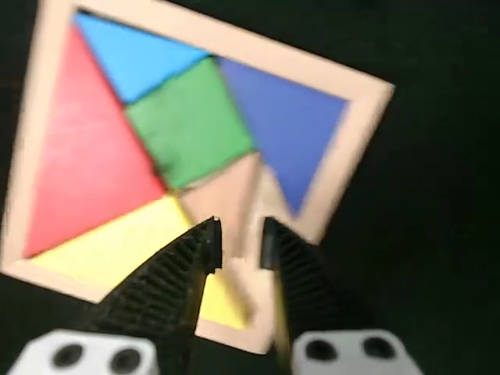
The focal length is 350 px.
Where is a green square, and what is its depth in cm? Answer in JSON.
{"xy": [188, 124], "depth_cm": 13.3}
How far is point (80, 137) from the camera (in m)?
0.138
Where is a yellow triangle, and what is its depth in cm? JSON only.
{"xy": [103, 255], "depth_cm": 15.3}
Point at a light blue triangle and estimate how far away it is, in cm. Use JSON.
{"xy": [137, 58], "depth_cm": 12.8}
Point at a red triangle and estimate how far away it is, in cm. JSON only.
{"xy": [96, 176], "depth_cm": 14.2}
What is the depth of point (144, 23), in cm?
12.6
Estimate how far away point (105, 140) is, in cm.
13.7
